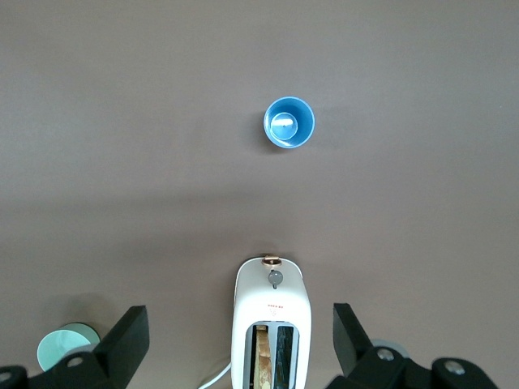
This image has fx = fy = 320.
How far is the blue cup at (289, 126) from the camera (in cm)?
57.7
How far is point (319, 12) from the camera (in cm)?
58.4
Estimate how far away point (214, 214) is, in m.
0.646
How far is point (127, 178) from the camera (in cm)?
63.4
